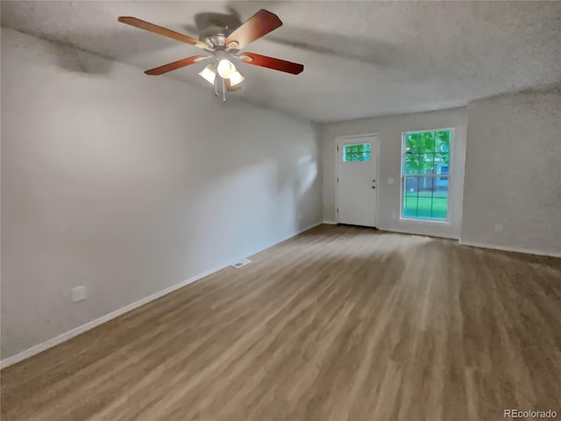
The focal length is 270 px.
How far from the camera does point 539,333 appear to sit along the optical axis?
7.00 ft

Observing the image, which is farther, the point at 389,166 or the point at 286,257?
the point at 389,166

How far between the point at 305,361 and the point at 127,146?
2392 mm

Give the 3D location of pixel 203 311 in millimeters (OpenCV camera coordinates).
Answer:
(-737, 972, 2598)

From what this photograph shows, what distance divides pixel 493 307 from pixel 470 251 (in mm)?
1889

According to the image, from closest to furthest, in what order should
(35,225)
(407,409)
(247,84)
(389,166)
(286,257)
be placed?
(407,409) < (35,225) < (247,84) < (286,257) < (389,166)

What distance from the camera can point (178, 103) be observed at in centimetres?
296

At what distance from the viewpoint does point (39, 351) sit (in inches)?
80.6

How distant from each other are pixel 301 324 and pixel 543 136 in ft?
13.9

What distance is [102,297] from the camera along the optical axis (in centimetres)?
243

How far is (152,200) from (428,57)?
9.83ft

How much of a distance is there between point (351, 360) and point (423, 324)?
0.82 m

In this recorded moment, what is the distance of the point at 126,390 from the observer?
1674 millimetres

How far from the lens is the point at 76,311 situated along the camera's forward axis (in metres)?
2.26

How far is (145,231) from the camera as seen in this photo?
2.74 m

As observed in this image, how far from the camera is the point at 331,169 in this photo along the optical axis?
20.1 feet

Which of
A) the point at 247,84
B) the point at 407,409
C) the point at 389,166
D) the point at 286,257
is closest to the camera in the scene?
the point at 407,409

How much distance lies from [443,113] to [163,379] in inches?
215

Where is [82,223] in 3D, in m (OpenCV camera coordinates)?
(-1.66, 0.11, 2.27)

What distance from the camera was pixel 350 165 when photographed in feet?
19.4

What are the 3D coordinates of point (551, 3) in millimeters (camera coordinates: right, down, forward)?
(1707, -1304, 1702)

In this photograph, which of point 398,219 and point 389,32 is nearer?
point 389,32

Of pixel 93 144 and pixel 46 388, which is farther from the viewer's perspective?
pixel 93 144
